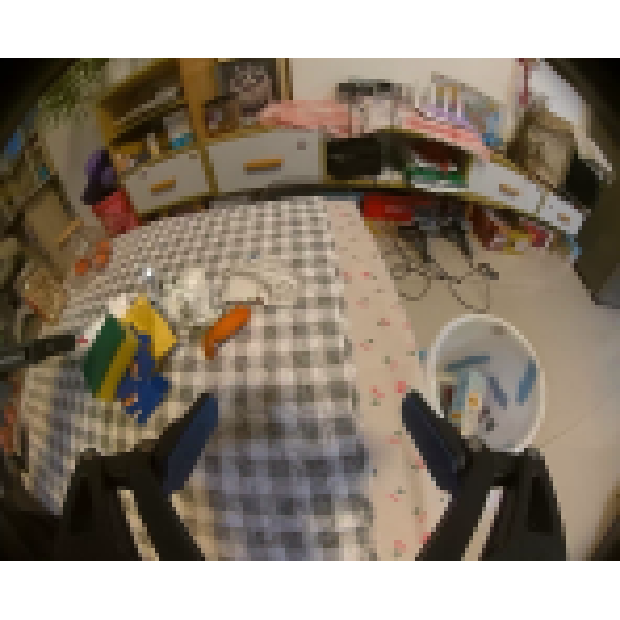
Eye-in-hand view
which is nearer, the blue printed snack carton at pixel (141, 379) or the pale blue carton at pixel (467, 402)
blue printed snack carton
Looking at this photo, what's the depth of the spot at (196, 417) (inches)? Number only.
3.3
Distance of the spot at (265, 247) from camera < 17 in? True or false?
true
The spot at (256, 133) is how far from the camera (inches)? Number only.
21.1
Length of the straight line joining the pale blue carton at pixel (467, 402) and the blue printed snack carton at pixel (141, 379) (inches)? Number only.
16.3
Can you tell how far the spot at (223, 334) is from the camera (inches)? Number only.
8.9
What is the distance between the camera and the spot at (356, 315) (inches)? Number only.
10.2
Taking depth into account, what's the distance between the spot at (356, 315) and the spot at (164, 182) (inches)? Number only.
34.0
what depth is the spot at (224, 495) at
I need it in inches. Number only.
6.3
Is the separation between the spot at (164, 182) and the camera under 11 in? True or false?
false
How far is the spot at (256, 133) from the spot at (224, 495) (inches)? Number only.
33.1
